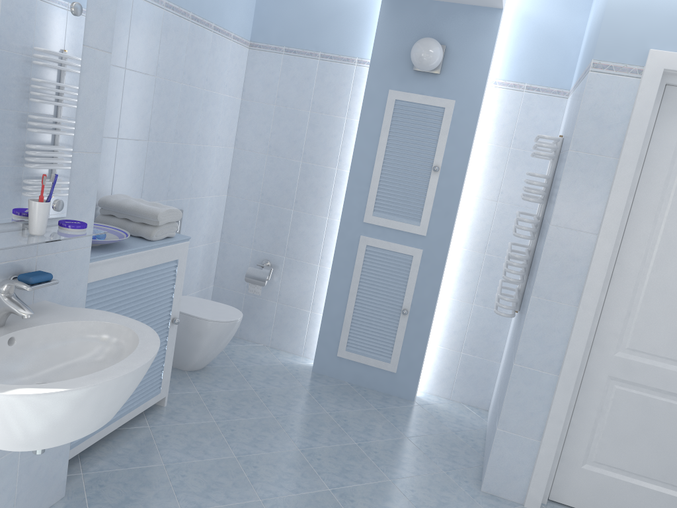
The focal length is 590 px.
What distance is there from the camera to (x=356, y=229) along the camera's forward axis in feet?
12.1

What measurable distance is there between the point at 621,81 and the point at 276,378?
251cm

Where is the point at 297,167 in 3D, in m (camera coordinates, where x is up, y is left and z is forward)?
(0.59, 0.27, 3.96)

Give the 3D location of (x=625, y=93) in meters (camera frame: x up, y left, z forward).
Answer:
(0.67, -1.20, 2.45)

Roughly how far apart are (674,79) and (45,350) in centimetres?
260

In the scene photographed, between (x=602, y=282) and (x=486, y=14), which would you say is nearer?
(x=602, y=282)

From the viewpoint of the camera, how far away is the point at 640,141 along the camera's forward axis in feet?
8.03

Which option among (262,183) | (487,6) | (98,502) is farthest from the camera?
(262,183)

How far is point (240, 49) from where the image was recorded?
3.83 m

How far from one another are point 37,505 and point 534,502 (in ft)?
7.02

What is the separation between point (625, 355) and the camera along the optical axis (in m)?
2.70

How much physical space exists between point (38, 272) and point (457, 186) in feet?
7.84

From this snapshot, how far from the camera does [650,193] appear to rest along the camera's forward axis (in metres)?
2.58

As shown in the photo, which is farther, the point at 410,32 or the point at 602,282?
the point at 410,32

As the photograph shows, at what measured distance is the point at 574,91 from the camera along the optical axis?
3.07m

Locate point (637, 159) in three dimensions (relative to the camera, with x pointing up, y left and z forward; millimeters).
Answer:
(398, -1252, 2458)

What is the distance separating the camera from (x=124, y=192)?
301 cm

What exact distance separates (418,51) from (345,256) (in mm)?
1298

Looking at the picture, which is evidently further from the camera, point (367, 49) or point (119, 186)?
point (367, 49)

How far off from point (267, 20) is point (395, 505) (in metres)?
3.04

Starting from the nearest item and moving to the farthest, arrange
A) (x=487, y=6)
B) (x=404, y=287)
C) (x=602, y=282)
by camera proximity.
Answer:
(x=602, y=282) → (x=487, y=6) → (x=404, y=287)

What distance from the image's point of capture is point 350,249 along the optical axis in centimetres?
372

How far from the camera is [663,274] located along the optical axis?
2.61m
